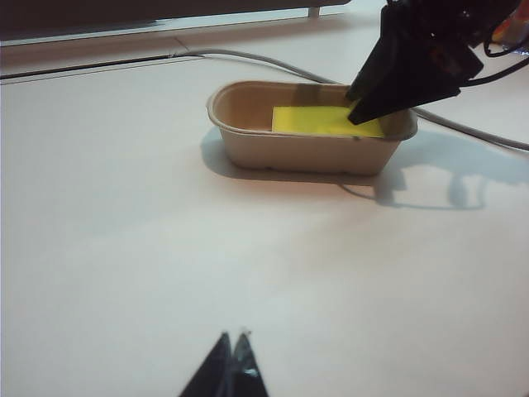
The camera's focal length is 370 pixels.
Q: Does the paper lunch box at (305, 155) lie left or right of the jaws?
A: right
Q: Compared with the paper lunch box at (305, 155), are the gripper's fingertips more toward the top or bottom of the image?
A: bottom
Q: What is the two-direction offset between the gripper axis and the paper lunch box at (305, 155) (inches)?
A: right: 1.4, then down: 1.7
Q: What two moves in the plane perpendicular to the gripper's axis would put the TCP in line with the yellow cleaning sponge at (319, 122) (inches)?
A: right: 2.0, then down: 1.1
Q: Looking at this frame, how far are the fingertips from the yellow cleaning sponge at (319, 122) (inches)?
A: 11.1
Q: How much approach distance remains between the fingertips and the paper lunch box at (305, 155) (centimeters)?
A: 23.5
